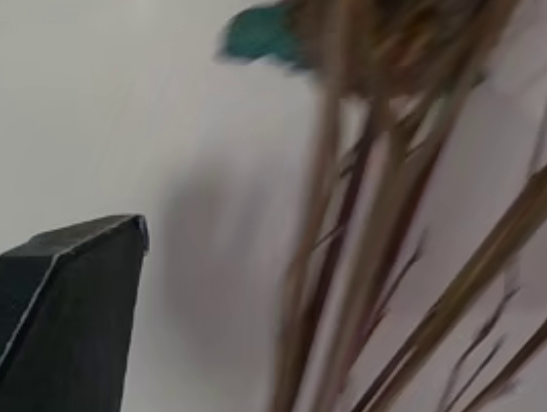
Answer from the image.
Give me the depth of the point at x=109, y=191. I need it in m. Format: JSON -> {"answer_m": 0.131}
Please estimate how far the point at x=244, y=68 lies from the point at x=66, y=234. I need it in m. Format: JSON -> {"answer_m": 0.049}
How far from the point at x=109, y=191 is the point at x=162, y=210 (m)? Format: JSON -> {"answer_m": 0.009}
